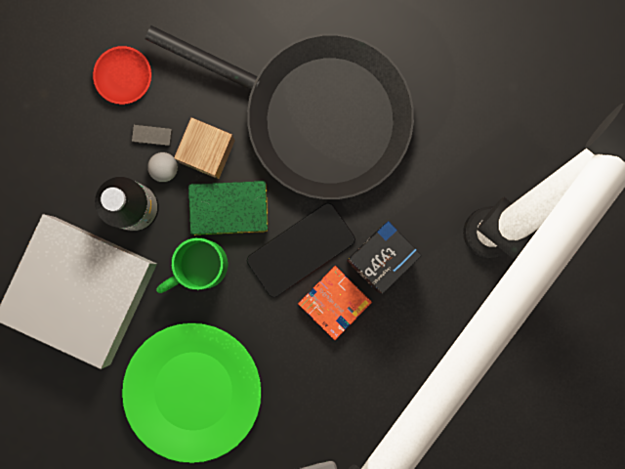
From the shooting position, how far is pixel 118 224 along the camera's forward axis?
1396 millimetres

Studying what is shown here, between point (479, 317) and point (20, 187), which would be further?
point (20, 187)

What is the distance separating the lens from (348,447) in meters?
1.511

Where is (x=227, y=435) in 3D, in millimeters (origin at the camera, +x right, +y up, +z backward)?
(-124, -291, -1498)

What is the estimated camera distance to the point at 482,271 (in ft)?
4.991

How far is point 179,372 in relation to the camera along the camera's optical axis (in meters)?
1.512

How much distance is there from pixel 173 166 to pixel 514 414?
615 millimetres

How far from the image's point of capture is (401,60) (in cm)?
153.3

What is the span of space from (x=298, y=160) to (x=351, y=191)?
9.5 centimetres

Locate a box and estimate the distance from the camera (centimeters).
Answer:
[384, 257], 139.7 centimeters

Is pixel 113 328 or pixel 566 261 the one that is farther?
pixel 113 328

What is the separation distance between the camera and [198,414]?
1.509 meters

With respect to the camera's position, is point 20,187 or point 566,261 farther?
point 20,187

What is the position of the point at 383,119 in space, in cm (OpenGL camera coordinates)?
(10.5, 16.9, -152.6)

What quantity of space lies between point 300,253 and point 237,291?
0.108 meters

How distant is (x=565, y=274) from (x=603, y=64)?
31.5 centimetres

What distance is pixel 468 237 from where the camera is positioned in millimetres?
1490

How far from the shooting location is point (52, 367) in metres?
1.516

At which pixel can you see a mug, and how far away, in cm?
(196, 265), 151.8 cm
